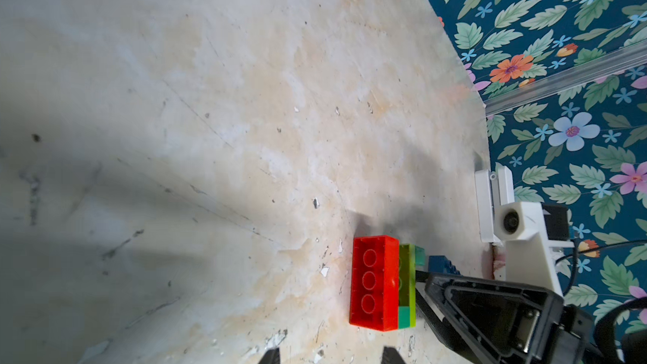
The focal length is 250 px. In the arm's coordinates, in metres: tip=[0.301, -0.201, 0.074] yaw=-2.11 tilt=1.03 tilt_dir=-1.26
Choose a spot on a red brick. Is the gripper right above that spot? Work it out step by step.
Red brick: pixel (371, 283)
Going straight down, the gripper lands at: (251, 337)
Offset right in the picture ~ 0.082 m
Offset up in the picture ~ 0.025 m
Picture right, in the arm's axes = (cos(yaw), sin(yaw)) = (cos(-2.11), sin(-2.11)) = (-0.513, -0.858)
Picture up, in the arm's axes = (-sin(yaw), cos(yaw)) = (0.858, -0.513)
Move = offset right * picture right + offset up * picture up = 0.082 * (-0.513, -0.858) + 0.025 * (0.858, -0.513) = (-0.021, -0.083) m
Target = tip + move = (0.301, -0.201) + (-0.021, -0.083) = (0.280, -0.284) m
Distance to move = sqrt((-0.021)**2 + (-0.083)**2) = 0.086 m
Lined up (within 0.02 m)? 0.086 >= 0.02, so no
